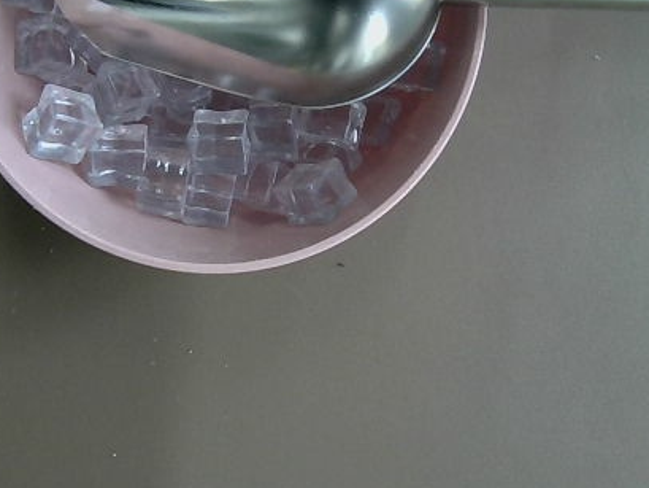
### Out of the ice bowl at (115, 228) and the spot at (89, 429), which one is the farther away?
the spot at (89, 429)

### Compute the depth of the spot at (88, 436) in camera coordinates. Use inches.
14.2 in

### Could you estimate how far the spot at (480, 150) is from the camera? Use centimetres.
37.0 cm

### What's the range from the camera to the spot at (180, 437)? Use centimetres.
36.5 cm

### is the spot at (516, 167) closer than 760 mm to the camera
yep

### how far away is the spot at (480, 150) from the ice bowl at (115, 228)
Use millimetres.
186 mm

